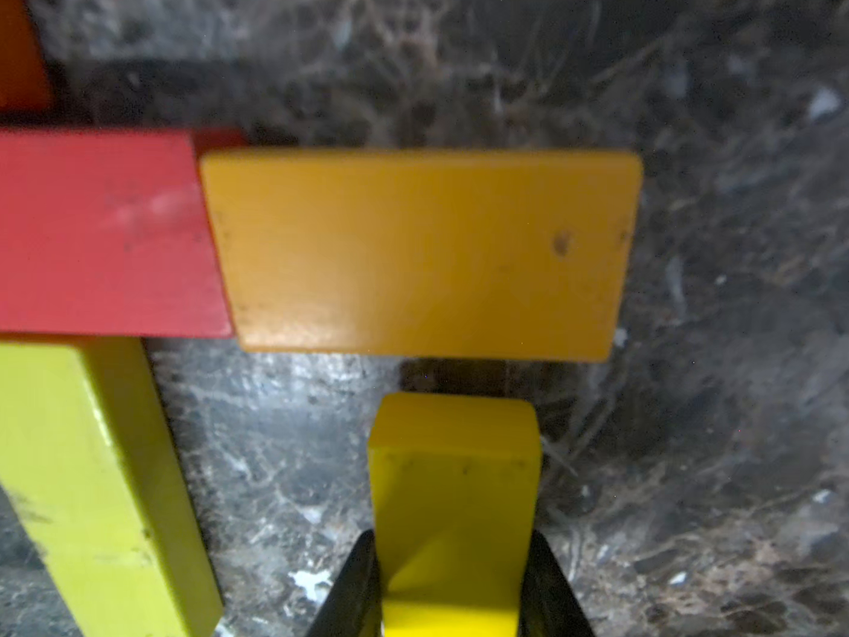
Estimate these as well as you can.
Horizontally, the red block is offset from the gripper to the left.
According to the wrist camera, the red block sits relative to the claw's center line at seven centimetres up.
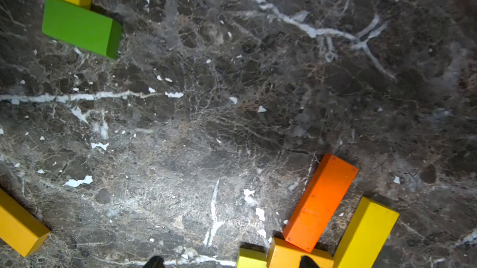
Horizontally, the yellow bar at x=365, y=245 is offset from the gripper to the right.
